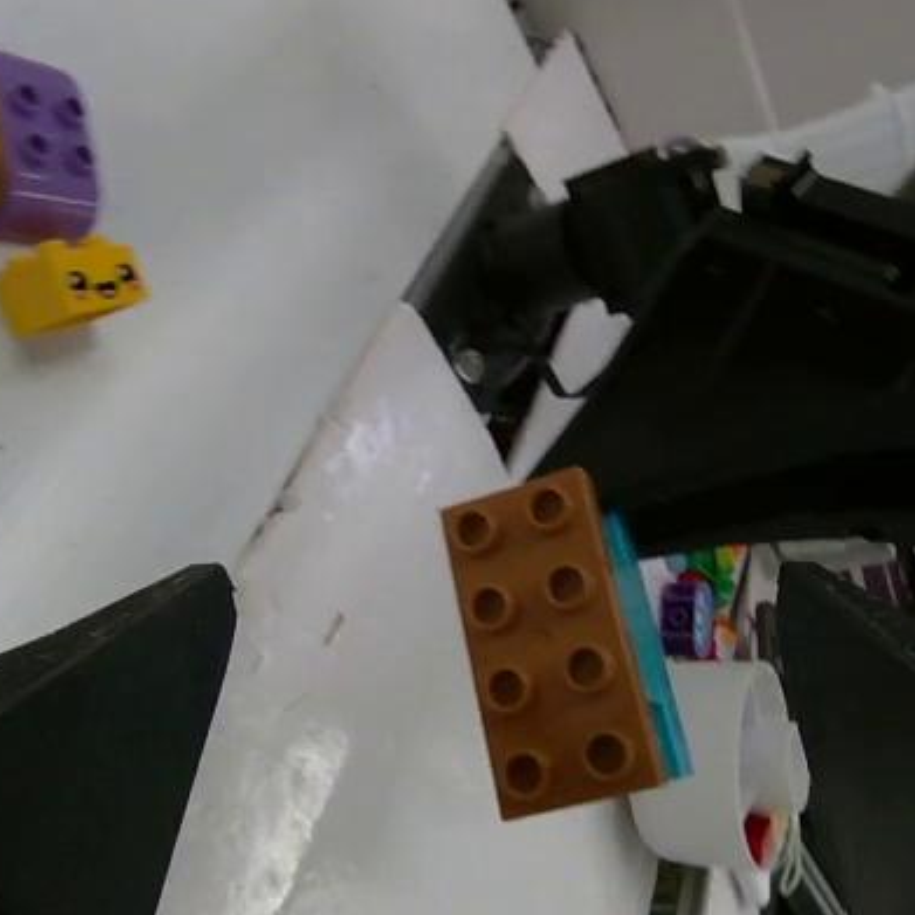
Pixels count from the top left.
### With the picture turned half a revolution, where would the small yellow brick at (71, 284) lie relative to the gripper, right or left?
Right.

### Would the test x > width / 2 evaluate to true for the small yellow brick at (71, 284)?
No.

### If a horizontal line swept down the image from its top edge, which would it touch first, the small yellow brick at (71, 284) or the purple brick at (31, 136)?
The purple brick.

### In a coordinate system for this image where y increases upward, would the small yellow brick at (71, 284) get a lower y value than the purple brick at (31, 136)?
Yes.

